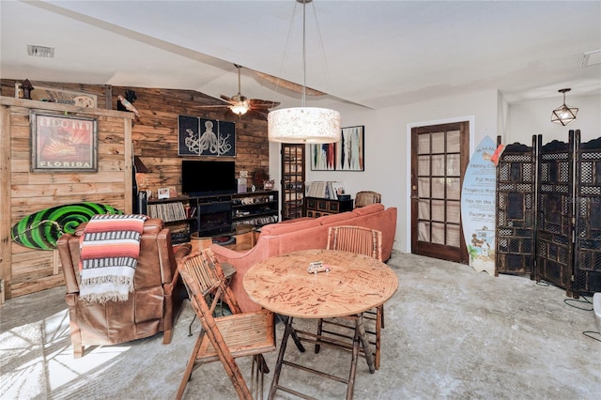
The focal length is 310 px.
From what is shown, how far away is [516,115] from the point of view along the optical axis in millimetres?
5301

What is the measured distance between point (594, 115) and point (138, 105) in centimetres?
715

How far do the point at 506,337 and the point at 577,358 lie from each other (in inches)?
16.7

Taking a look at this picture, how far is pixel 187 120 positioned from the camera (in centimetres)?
561

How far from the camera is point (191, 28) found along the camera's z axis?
2.38 metres

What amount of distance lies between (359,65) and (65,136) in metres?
3.36

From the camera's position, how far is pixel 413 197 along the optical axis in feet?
16.3

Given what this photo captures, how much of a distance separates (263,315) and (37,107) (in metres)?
3.39

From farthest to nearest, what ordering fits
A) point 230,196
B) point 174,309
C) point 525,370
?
point 230,196, point 174,309, point 525,370

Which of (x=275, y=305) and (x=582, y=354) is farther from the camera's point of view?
(x=582, y=354)

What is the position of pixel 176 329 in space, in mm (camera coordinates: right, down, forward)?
(-1062, 1102, 2645)

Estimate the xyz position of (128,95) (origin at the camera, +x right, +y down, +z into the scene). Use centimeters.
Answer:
(-272, -165, 488)

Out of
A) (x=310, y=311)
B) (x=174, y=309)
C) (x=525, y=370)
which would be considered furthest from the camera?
(x=174, y=309)

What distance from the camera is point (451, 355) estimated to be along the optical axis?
2262mm

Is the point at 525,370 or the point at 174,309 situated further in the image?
the point at 174,309

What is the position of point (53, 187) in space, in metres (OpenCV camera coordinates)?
(-2.78, -0.14, 3.49)

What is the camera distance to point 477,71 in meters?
3.44

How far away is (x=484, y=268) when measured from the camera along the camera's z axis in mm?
4086

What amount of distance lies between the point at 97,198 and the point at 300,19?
3.18 m

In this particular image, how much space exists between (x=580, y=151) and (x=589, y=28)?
1320 mm

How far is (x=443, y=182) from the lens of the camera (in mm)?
4625

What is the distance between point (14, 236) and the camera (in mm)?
3297

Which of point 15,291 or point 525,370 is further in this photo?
point 15,291
